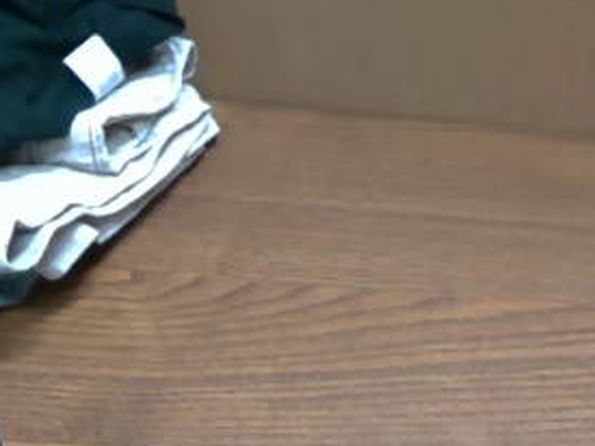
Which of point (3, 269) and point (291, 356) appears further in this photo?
point (291, 356)

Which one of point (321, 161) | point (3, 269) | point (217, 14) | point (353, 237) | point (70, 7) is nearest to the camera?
point (3, 269)

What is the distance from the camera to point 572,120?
24.28 inches

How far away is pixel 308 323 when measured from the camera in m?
0.378

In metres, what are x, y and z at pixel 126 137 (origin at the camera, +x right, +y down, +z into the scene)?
(-0.103, -0.052, 0.433)

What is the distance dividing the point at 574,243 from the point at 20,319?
0.344 m

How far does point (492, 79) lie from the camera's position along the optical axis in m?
0.596

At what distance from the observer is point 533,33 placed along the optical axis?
1.868ft

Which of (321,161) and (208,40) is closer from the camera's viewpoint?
(321,161)

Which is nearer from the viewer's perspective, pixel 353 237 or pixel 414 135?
pixel 353 237

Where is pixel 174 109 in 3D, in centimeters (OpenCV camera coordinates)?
(-8.4, -7.8, 48.6)

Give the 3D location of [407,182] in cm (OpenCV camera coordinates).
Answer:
(8.3, -3.0, 52.2)

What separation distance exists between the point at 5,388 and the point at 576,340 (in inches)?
11.45

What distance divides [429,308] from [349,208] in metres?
0.110

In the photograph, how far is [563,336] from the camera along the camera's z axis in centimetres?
38.3

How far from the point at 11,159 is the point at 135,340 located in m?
0.114

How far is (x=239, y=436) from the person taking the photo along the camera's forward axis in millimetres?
311

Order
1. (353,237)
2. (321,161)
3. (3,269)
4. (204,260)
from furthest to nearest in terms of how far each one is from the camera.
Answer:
(321,161)
(353,237)
(204,260)
(3,269)

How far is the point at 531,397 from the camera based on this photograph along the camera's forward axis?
0.342 m

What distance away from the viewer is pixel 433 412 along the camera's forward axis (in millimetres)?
329

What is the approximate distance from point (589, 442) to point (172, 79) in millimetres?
342

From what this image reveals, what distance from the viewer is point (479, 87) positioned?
60.2cm

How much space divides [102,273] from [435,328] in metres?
0.187
